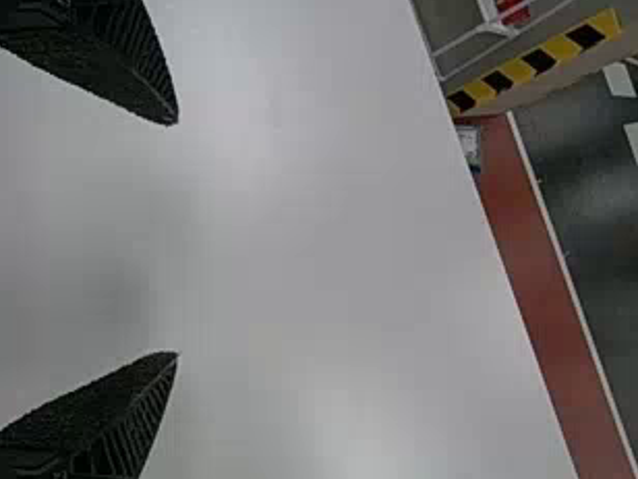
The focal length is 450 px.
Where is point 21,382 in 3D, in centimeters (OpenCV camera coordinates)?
(-11.6, 5.6, 18.5)

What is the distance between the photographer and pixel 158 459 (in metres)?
0.21

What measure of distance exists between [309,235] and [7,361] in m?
0.17

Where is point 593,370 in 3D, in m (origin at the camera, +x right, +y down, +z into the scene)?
(1.739, 0.829, 2.692)

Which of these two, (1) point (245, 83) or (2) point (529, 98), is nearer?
(1) point (245, 83)

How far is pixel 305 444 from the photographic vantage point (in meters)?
0.26

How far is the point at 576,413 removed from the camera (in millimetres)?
2368

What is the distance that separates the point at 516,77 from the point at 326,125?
1896 mm

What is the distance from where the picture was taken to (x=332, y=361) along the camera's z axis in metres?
0.29

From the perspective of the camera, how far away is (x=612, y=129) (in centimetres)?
478.5

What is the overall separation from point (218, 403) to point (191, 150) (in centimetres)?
13.9

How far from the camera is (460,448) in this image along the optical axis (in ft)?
1.15

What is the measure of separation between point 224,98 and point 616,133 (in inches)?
232.44

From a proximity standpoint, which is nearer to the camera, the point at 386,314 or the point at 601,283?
the point at 386,314

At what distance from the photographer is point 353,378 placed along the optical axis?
11.70 inches

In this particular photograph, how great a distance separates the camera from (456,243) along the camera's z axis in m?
0.42

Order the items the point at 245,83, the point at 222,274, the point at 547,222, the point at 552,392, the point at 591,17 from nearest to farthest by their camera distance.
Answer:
1. the point at 222,274
2. the point at 245,83
3. the point at 591,17
4. the point at 552,392
5. the point at 547,222

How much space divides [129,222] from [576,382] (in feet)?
9.46

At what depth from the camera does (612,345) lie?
304.3 cm

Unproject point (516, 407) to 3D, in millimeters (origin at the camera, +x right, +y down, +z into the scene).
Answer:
(191, 162, 416)

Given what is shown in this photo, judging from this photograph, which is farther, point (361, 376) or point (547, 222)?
point (547, 222)

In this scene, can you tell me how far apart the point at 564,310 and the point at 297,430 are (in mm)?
2833

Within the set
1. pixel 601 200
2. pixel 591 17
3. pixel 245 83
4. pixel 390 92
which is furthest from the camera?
pixel 601 200
